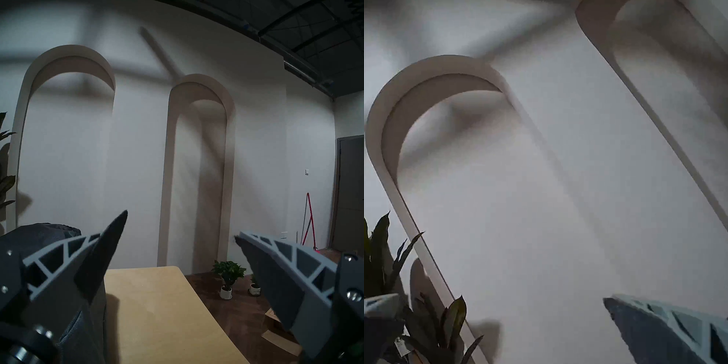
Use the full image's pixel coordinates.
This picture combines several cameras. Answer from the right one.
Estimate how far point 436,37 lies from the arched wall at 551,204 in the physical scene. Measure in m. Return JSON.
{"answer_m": 1.10}
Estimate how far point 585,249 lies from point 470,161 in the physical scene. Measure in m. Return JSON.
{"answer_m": 0.77}
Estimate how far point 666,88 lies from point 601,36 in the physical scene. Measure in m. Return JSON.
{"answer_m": 0.49}
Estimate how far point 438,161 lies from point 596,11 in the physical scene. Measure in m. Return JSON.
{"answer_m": 1.32}
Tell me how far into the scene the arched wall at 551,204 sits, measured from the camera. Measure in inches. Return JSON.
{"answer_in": 65}
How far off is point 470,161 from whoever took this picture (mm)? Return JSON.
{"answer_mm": 1695}
